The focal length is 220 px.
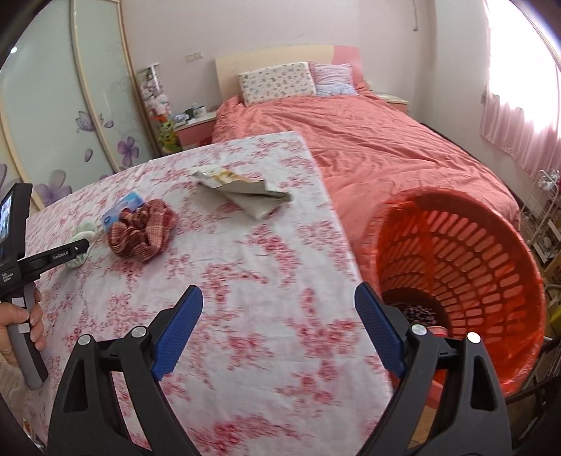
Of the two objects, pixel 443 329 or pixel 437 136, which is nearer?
pixel 443 329

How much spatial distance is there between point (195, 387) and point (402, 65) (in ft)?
10.129

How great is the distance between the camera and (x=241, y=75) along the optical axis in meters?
1.592

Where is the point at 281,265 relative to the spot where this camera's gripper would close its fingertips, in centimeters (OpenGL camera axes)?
(0.0, 0.5, -5.5)

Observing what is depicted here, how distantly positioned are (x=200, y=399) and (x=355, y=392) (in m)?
0.105

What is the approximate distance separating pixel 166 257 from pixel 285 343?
0.149 metres

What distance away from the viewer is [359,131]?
1076mm

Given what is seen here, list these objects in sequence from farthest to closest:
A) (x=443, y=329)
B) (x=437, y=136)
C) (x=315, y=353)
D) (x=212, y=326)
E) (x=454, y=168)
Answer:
(x=437, y=136) > (x=454, y=168) > (x=443, y=329) > (x=212, y=326) > (x=315, y=353)

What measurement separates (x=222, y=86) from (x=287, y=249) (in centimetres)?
213.2

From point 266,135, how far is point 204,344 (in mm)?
384

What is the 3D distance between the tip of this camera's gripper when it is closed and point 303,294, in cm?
4.0

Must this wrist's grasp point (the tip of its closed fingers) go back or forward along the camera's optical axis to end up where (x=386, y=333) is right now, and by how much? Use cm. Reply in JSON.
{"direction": "back", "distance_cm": 5.6}

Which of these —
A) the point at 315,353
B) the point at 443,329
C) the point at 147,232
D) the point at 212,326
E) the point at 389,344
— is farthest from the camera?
the point at 443,329

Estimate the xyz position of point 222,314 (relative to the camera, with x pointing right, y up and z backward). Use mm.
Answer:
(-45, -67, -156)

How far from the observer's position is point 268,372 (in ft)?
0.399

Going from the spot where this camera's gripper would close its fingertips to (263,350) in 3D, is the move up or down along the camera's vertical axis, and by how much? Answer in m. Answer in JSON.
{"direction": "down", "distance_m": 0.048}

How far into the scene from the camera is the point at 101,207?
0.306 meters

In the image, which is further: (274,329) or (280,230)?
(280,230)

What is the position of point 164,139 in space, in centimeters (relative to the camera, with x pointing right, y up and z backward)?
(-119.3, 93.3, -187.3)

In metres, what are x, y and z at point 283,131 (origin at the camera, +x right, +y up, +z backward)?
(0.020, 0.545, -1.123)

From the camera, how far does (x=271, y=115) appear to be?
1396 mm

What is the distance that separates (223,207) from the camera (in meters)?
0.251

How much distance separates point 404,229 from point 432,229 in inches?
2.33

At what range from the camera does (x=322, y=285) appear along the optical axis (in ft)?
0.543

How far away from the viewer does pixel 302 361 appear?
4.92 inches

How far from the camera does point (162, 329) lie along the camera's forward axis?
7.0 cm

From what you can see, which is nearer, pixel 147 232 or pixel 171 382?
pixel 171 382
